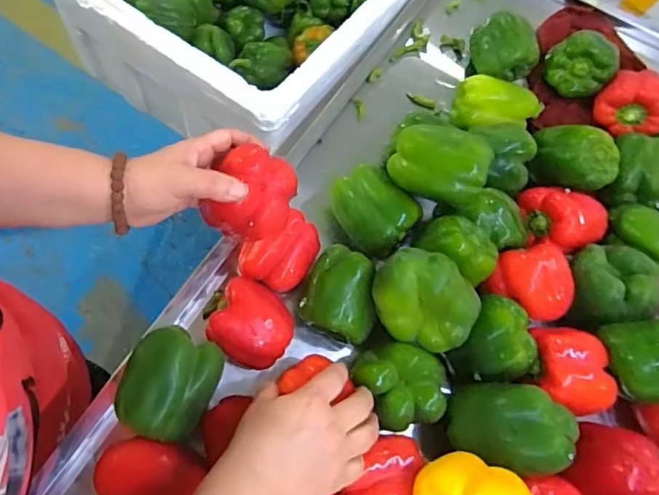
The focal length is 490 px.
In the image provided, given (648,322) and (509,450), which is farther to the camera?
(648,322)

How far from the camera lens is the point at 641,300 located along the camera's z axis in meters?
0.57

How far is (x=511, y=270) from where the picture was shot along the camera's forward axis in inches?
22.34

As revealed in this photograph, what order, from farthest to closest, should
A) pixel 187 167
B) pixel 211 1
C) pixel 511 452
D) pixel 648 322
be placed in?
pixel 211 1 → pixel 648 322 → pixel 511 452 → pixel 187 167

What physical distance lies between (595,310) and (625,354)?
5.9 cm

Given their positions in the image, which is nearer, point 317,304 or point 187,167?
point 187,167

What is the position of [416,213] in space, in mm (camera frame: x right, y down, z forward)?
(90, -40, 559)

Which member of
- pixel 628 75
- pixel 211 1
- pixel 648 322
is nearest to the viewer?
pixel 648 322

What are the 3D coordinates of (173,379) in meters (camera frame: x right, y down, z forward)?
(-0.139, 0.114, 0.431)

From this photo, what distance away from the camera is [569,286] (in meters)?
0.57

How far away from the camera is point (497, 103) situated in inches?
25.53

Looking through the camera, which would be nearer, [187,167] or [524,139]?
[187,167]

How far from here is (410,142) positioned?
539mm

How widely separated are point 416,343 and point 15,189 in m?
0.39

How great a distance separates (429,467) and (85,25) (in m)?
0.71

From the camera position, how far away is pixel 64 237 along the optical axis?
4.226 ft

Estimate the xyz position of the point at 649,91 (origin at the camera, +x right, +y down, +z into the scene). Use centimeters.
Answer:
(37.5, -19.3, 64.9)

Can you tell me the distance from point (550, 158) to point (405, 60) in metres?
0.25

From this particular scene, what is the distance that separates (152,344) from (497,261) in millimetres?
352

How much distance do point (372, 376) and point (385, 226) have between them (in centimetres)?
15.6

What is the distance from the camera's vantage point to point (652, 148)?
2.156ft

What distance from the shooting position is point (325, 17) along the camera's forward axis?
820mm

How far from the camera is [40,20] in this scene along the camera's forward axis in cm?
165.3
